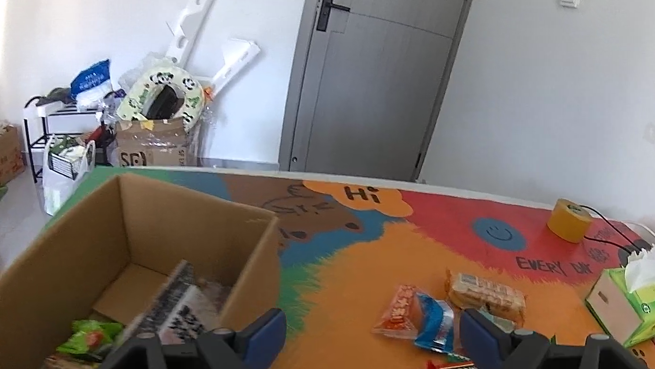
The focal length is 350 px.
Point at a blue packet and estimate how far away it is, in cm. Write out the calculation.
Pixel: (436, 336)
Endpoints: (433, 351), (436, 299)
Size in pixels = √((436 - 433)² + (351 - 299)²) = 52 px
True size ≈ 4.6 cm
Distance = focal length · true size / size in pixels = 350 · 4.6 / 52 = 31.0 cm
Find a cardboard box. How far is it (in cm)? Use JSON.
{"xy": [108, 254], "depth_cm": 23.9}
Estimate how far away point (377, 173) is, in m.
2.097
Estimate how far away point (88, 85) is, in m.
1.246
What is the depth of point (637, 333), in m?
0.321
